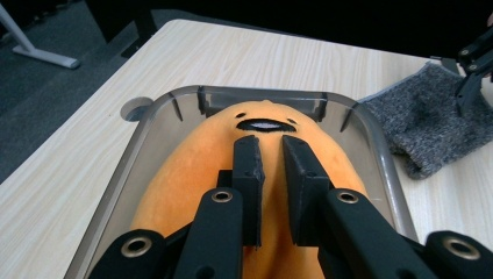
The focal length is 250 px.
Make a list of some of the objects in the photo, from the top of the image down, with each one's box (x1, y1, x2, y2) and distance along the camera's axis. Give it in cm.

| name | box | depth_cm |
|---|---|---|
| gray cloth | [359, 63, 493, 179] | 31.2 |
| clear plastic bin | [66, 86, 417, 278] | 18.9 |
| orange plush toy | [131, 101, 366, 279] | 11.5 |

